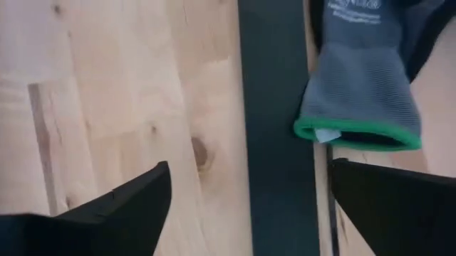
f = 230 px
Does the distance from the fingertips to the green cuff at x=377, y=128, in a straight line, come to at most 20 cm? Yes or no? Yes
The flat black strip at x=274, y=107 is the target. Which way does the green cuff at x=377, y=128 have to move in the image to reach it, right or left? Left
